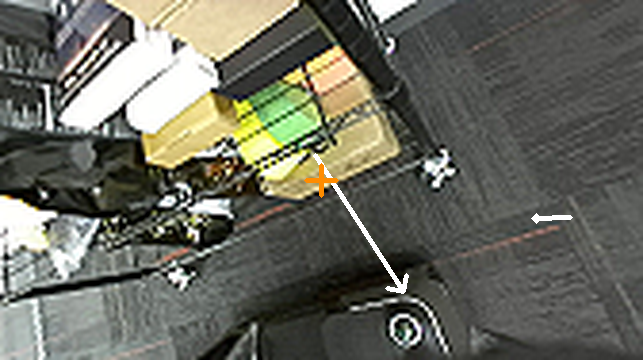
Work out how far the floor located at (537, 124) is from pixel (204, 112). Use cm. 76.3
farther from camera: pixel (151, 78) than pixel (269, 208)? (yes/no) no
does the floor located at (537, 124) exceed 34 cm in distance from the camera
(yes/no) yes
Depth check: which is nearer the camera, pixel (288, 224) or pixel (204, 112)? pixel (204, 112)
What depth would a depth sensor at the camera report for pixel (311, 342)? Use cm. 73.5
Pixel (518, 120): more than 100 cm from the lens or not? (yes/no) no
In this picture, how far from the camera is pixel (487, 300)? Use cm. 79.5
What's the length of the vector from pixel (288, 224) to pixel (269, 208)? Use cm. 8.4
